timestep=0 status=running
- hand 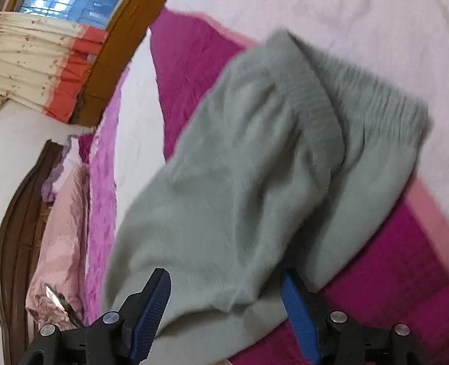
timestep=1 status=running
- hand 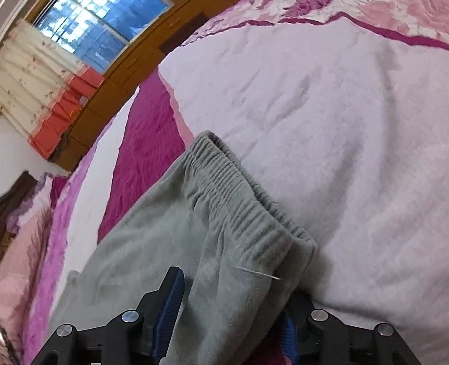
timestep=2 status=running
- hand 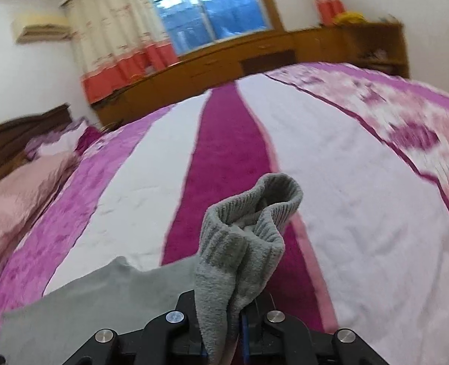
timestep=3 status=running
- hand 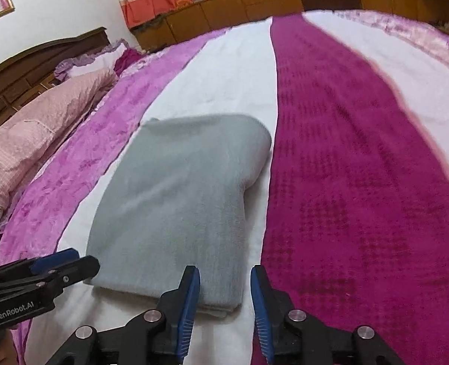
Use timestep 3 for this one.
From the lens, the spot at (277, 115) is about 279 mm away.
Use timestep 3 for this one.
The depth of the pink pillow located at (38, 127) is 592 mm.
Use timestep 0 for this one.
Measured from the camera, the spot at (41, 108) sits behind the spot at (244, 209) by 1851 mm.
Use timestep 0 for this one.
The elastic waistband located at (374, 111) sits 99 mm from the camera.
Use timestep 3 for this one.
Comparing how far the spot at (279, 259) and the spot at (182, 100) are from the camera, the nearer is the spot at (279, 259).
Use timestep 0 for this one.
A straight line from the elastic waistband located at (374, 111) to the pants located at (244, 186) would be 82 mm long.
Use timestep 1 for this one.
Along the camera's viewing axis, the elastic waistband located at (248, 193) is 101 mm out.
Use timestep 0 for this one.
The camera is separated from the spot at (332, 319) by 65 mm.
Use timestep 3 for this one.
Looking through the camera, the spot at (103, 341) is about 59 mm away.
